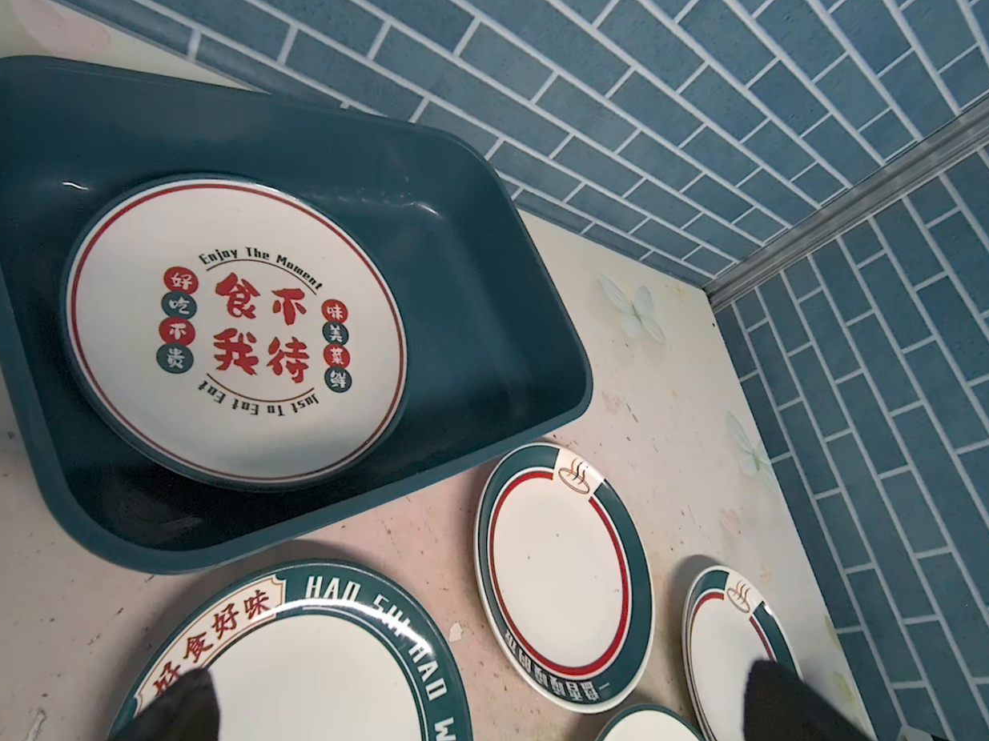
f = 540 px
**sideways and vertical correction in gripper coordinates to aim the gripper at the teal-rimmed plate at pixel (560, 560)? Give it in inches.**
2.7 inches right, 8.8 inches down

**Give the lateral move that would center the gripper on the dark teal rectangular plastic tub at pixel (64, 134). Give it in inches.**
8.6 inches left

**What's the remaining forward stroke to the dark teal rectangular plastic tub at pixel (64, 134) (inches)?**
10.0 inches

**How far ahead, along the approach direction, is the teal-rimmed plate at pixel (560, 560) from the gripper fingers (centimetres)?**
25.6 centimetres

